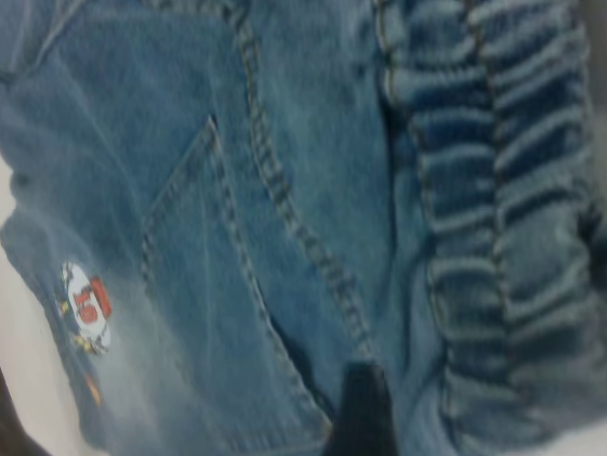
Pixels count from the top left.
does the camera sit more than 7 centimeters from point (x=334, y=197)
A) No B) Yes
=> B)
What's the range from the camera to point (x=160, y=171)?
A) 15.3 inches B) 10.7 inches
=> B)
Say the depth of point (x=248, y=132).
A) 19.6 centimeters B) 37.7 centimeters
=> A)
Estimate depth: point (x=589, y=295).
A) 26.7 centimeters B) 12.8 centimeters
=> B)
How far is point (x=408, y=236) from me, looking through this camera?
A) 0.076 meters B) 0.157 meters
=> B)
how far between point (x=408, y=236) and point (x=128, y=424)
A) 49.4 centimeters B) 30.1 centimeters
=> B)
